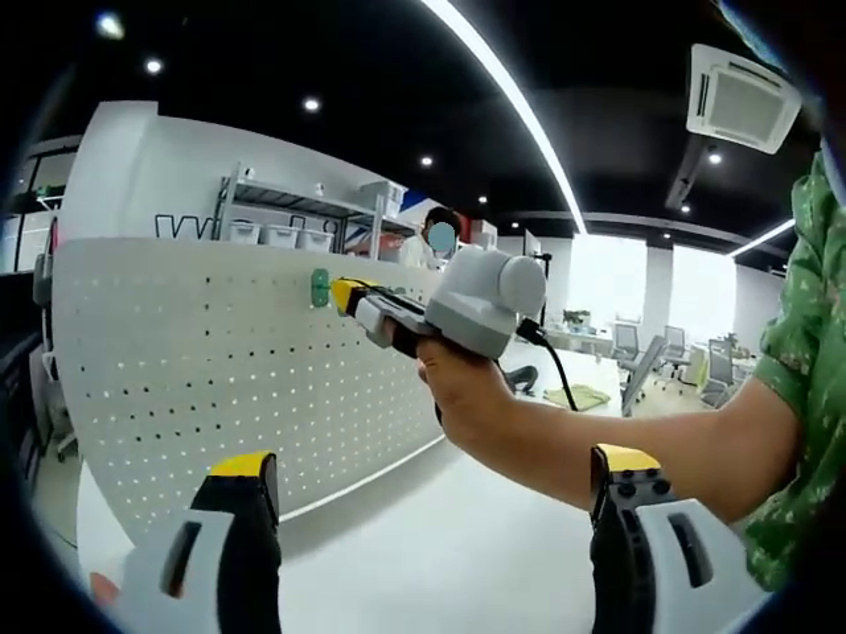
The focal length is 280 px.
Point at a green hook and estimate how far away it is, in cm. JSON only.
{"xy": [319, 287], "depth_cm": 30.0}
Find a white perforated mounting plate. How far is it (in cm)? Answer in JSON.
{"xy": [198, 357], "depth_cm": 20.7}
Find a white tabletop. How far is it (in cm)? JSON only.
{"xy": [436, 556], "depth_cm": 27.7}
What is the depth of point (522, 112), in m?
1.639
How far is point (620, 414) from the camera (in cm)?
76.3
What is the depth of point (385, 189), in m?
2.811
